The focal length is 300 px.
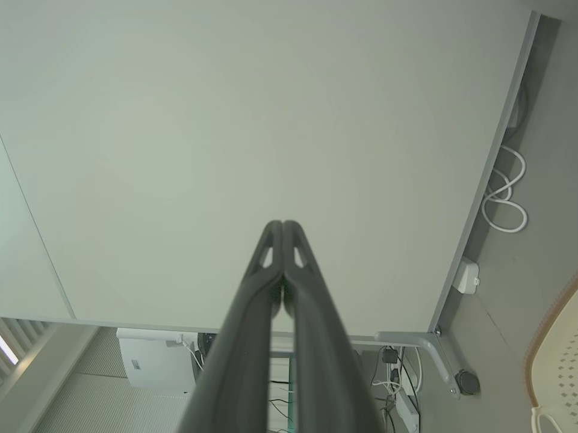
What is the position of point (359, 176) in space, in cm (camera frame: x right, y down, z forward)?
(16.5, -9.4, 69.0)

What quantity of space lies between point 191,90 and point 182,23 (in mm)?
121

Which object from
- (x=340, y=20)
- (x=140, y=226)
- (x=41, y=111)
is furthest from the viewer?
(x=140, y=226)

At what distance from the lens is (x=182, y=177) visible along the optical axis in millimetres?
699

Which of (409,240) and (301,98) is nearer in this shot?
(301,98)

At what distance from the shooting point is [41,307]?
3.067 feet

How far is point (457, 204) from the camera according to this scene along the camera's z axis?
719 millimetres

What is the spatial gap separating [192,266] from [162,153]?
32.8cm

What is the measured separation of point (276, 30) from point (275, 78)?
0.08 metres

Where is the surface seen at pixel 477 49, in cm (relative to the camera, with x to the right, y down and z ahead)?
(36.8, -32.6, 55.8)

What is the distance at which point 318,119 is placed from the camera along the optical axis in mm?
629

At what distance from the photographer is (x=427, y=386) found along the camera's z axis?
1093 mm

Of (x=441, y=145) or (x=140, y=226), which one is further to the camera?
(x=140, y=226)

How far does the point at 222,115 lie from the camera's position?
628 millimetres

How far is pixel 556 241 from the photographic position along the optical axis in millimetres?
562

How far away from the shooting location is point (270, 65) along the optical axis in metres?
0.58

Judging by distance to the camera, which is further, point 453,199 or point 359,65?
point 453,199

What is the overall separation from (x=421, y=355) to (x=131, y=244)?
1132mm

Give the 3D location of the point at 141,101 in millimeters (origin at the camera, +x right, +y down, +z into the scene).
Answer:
(-315, -247, 615)

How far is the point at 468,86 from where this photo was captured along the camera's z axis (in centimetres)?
59.0

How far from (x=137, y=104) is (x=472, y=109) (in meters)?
0.71

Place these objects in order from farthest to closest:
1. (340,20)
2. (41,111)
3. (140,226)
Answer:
(140,226), (41,111), (340,20)

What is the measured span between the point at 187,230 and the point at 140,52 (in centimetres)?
41.7
